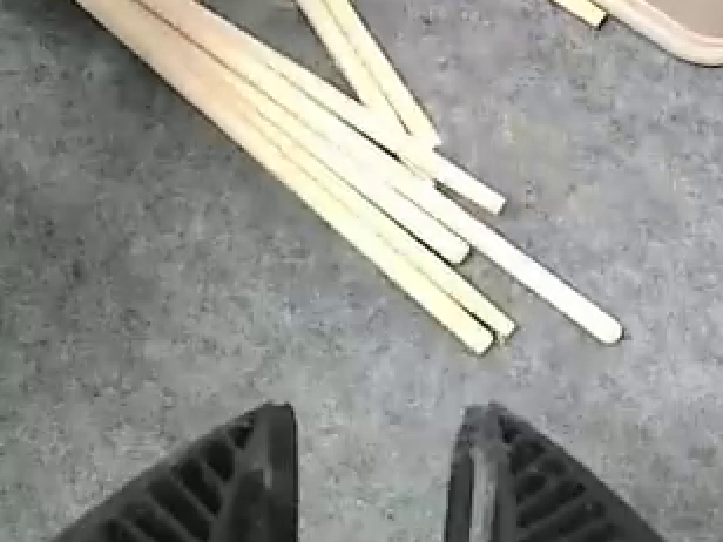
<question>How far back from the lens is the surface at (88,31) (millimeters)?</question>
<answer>266 mm</answer>
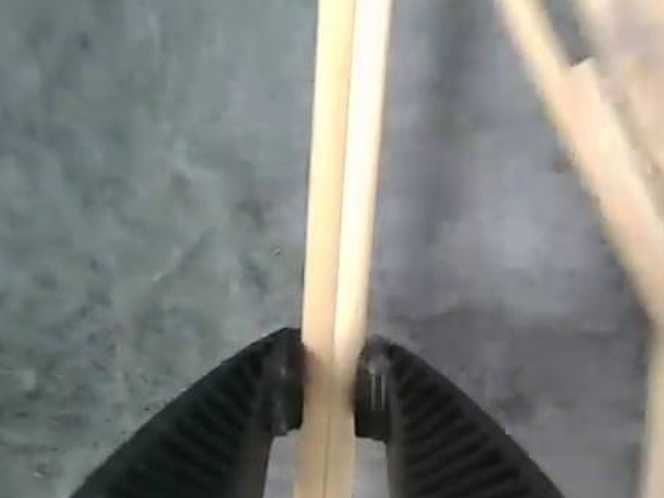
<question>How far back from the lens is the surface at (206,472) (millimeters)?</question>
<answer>94 mm</answer>
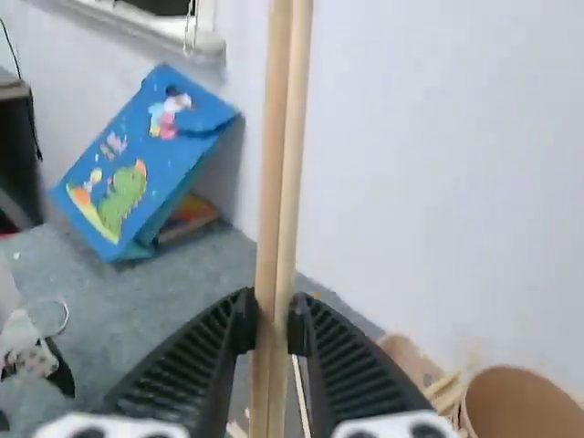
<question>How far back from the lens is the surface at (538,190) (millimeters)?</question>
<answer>381 mm</answer>
